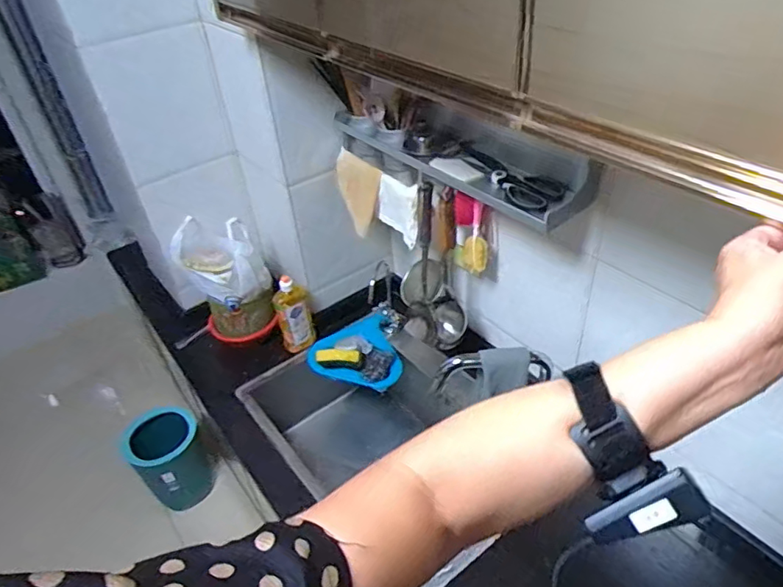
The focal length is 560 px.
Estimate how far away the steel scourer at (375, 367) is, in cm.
133.2
